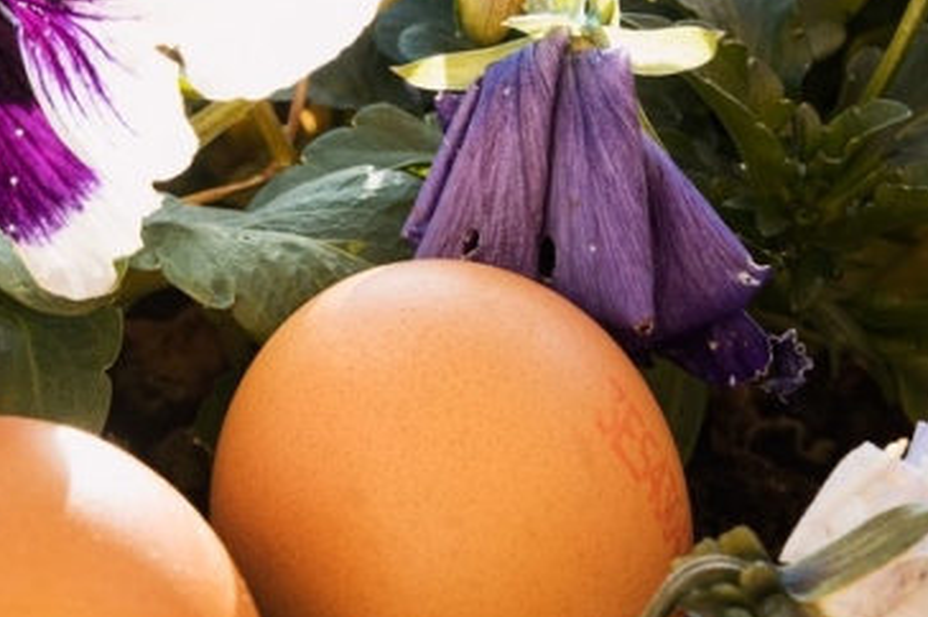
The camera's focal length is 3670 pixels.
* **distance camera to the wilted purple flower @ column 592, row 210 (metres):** 0.39
